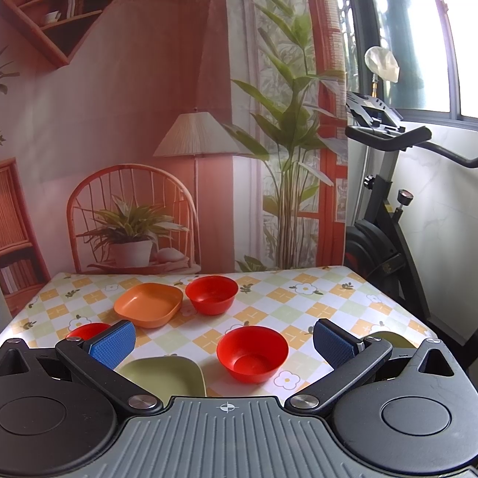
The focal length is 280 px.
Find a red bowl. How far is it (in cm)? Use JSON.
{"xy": [211, 294], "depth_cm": 65.6}
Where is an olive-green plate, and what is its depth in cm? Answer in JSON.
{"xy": [168, 375], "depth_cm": 43.0}
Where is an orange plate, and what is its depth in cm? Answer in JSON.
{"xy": [149, 306], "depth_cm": 63.1}
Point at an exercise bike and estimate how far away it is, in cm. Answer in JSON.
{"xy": [376, 248], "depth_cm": 86.3}
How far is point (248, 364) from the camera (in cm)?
45.8
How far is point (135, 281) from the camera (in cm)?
74.6
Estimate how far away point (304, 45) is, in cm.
64.2
